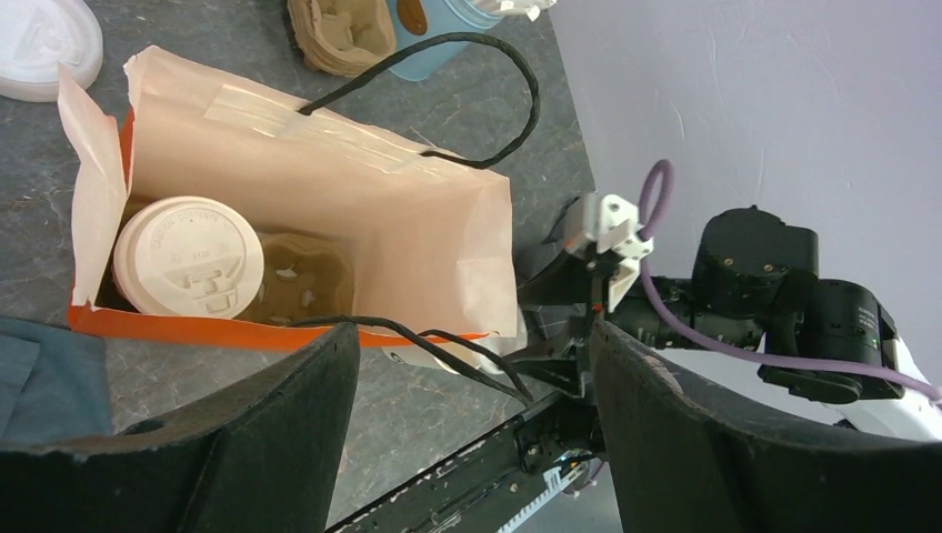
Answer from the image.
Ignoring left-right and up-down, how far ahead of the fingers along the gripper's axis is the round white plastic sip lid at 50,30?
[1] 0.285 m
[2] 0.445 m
1
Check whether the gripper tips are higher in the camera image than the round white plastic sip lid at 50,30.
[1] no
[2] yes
1
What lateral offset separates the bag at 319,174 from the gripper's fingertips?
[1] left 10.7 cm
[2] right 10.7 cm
1
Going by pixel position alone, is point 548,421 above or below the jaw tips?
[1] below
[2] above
1
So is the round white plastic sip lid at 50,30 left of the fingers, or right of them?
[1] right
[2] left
2
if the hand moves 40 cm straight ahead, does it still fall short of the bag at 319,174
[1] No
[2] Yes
1
